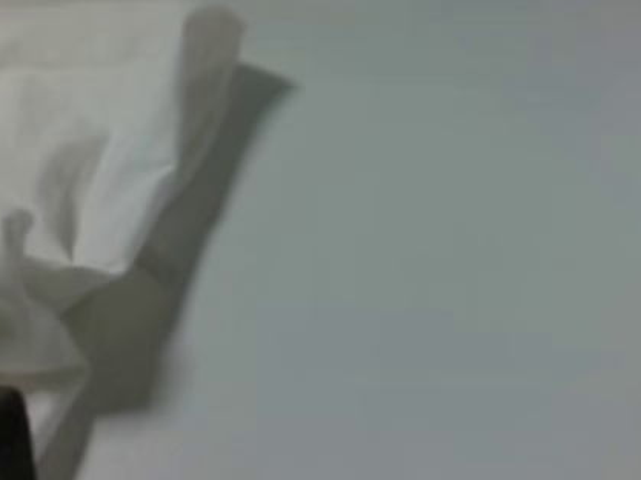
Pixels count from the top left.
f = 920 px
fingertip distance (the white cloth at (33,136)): 38.0 cm.
